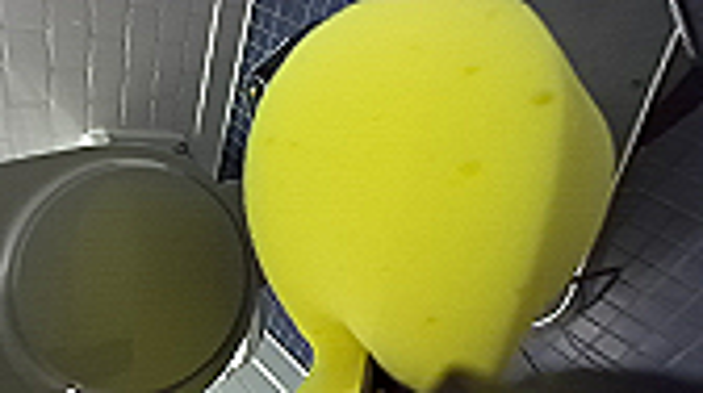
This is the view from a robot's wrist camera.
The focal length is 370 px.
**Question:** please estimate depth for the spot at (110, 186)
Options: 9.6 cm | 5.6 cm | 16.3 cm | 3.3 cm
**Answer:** 16.3 cm

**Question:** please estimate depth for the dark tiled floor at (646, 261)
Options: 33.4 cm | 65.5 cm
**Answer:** 65.5 cm

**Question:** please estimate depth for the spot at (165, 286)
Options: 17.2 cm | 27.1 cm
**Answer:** 17.2 cm

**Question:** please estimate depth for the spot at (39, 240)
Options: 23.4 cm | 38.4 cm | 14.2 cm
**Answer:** 14.2 cm

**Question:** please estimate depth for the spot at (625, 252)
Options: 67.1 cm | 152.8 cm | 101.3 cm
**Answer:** 67.1 cm

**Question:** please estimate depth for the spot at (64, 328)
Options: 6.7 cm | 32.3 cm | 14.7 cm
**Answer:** 14.7 cm

